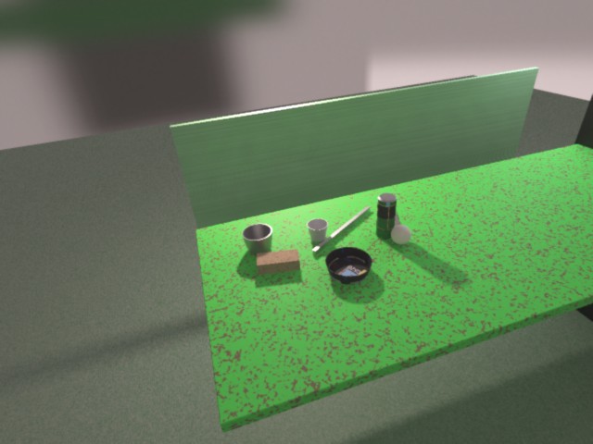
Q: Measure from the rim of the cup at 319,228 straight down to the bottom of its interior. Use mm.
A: 42 mm
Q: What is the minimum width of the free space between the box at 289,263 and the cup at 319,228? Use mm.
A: 82 mm
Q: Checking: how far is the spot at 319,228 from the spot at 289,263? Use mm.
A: 196 mm
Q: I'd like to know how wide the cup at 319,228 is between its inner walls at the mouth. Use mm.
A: 60 mm
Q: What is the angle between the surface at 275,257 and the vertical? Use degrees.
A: 90 degrees
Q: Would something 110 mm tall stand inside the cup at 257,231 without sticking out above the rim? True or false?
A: false
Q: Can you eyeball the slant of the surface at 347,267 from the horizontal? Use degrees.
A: 0 degrees
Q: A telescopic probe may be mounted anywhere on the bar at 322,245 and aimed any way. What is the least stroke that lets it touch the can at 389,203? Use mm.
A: 83 mm
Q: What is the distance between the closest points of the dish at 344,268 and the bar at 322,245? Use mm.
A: 56 mm
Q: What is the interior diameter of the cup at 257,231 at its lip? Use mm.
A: 83 mm
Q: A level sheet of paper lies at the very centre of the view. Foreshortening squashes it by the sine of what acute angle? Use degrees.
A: 32 degrees
